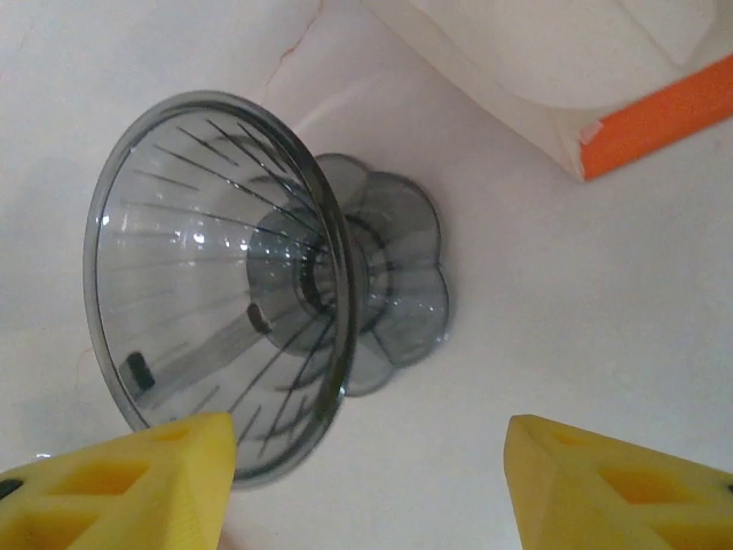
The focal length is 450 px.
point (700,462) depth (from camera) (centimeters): 13.4
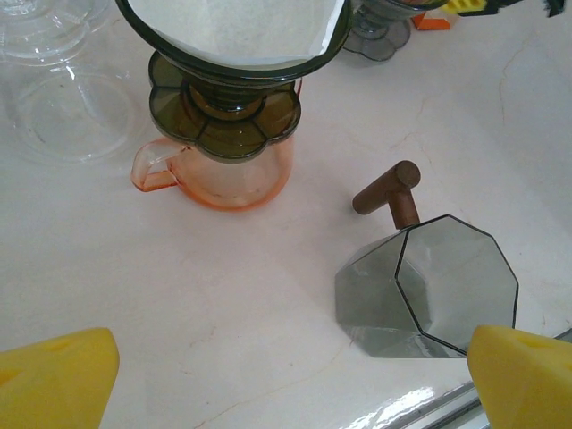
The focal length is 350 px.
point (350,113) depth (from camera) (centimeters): 35.5
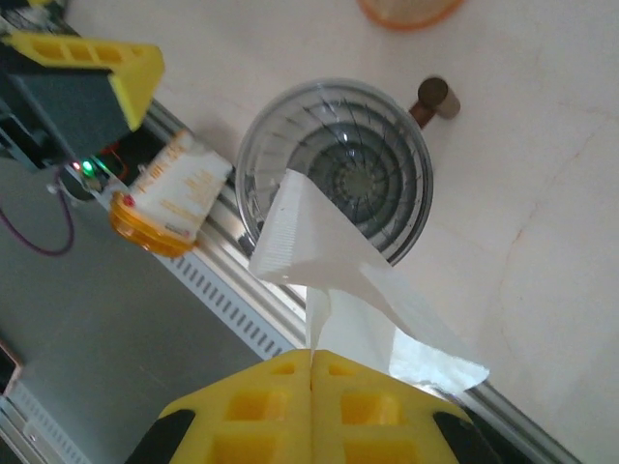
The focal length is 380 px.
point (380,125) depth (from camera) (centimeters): 19.2
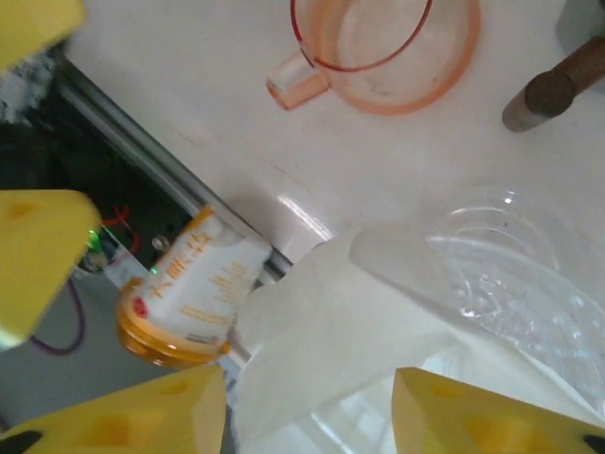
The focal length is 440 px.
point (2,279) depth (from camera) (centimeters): 9.4
